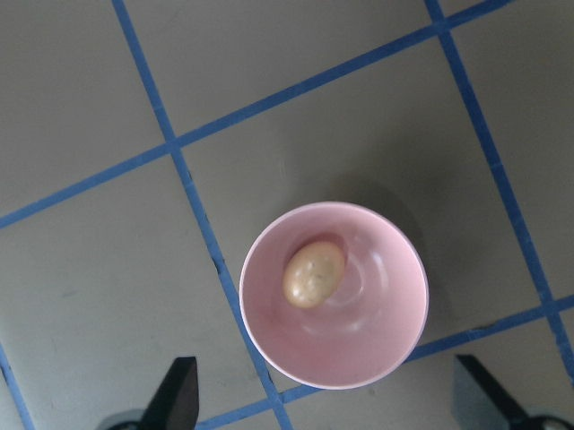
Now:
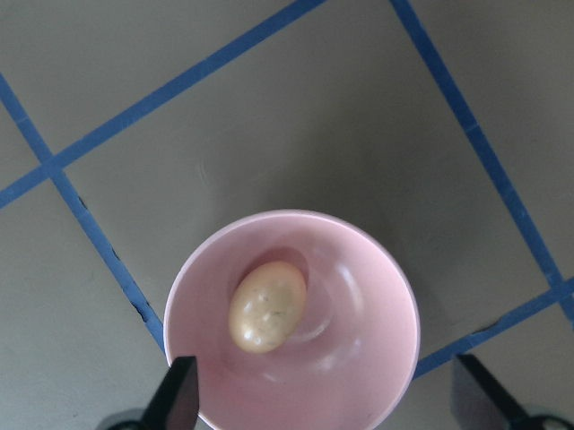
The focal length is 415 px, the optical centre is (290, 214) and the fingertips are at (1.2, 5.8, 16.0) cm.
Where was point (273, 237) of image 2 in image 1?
[326, 224]
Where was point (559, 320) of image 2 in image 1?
[545, 331]
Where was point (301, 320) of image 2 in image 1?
[336, 291]
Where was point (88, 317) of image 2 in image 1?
[177, 262]
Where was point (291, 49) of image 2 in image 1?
[365, 84]
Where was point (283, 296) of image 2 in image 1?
[327, 268]
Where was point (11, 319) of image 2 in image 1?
[121, 254]
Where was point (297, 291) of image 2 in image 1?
[337, 266]
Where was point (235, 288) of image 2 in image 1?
[291, 257]
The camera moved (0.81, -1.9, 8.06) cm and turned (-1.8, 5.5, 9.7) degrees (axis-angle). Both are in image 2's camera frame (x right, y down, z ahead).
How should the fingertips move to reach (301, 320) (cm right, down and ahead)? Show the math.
Same point in image 1: (336, 291)
Lens distortion: small
Corrected for the turn = (336, 291) rotated by (1.8, -5.5, -9.7) degrees = (307, 272)
Disparity in y = 272 - 320 = -48 px
Pixels from centre = 272 - 214 = 58 px
Depth = (focal length · move down - pixels from centre · move ahead) / disparity = (415 · (-1.9) - 58 · 8.06) / (-48) = (-788.5 - 467.48) / (-48) = -1255.98 / (-48) = 26.2 cm
Right of the camera = (x - centre x) · depth / focal length = (301 - 290) · 26.2 / 415 = 0.7 cm
Down from the camera = (y - centre y) · depth / focal length = (320 - 214) · 26.2 / 415 = 6.7 cm
Offset = (right, down, depth) - fingertips = (0.7, 6.7, 26.2) - (1.2, 5.8, 16.0) = (-0.5, 0.9, 10.2) cm
Would closing now pinch that exact spot? no
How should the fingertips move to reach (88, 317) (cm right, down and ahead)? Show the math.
Same point in image 1: (177, 262)
Lens distortion: small
Corrected for the turn = (177, 262) rotated by (1.8, -5.5, -9.7) degrees = (143, 272)
Disparity in x = 143 - 88 = 55 px
Pixels from centre = 143 - 290 = -147 px
Depth = (focal length · move right - pixels from centre · move ahead) / disparity = (415 · 0.81 - (-147) · 8.06) / 55 = (336.15 - (-1184.82)) / 55 = 1520.97 / 55 = 27.7 cm
Right of the camera = (x - centre x) · depth / focal length = (88 - 290) · 27.7 / 415 = -13.5 cm
Down from the camera = (y - centre y) · depth / focal length = (317 - 214) · 27.7 / 415 = 6.9 cm
Offset = (right, down, depth) - fingertips = (-13.5, 6.9, 27.7) - (1.2, 5.8, 16.0) = (-14.7, 1.1, 11.7) cm
Would closing now pinch that exact spot? no
